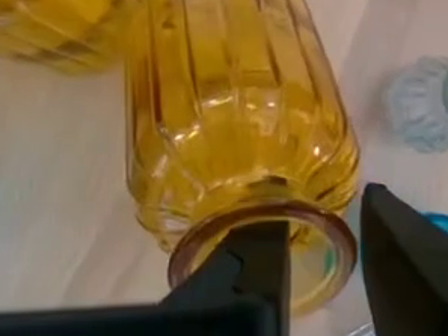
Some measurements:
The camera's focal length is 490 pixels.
- Work out how far pixel (96, 79) is from the camera's viewpoint.
A: 96cm B: 10cm C: 21cm D: 45cm
- C
- Looking at this photo, is pixel (248, 272) or pixel (77, 278) farther from where the picture was taken?
A: pixel (248, 272) B: pixel (77, 278)
- B
- Find the distance between pixel (63, 207) and the camera.
A: 35cm B: 95cm C: 21cm D: 58cm
- C
- Looking at this photo, is pixel (391, 180) farther from the camera than pixel (46, 178)?
A: No B: Yes
- B
- How far off is pixel (351, 79) from whoever took this picture?
A: 33cm B: 71cm C: 152cm
- A
- What's the straight distance from pixel (96, 79) over to pixel (63, 207)?
A: 2cm B: 3cm C: 9cm D: 5cm
- D
